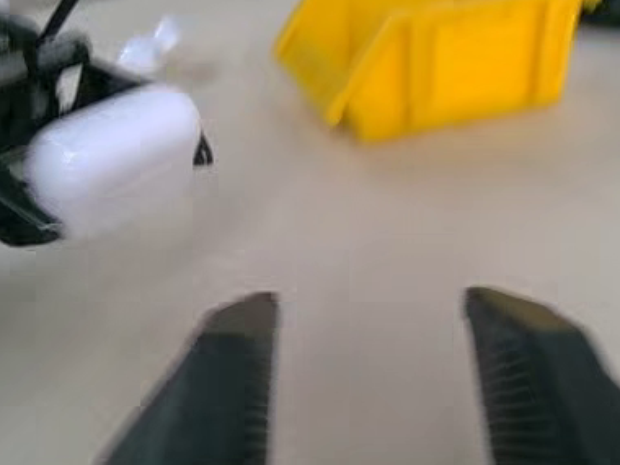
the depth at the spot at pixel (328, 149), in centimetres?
Approximately 39.8 centimeters.

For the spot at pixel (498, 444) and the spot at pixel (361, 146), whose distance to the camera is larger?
I think the spot at pixel (361, 146).

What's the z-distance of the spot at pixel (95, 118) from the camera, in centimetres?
It's roughly 21.0 centimeters from the lens.

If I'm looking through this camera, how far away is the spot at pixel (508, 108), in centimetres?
Roughly 41.7 centimeters.

